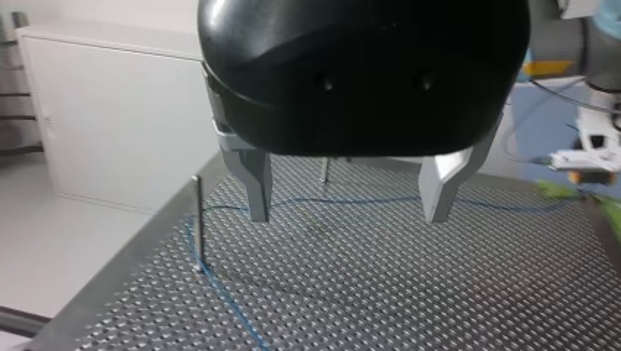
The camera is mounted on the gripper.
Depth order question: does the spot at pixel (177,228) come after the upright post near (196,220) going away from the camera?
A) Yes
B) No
A
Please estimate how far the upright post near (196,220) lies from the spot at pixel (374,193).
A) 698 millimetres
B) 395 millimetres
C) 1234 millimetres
B
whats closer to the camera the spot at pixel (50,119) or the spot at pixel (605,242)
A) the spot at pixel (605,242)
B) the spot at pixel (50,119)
A
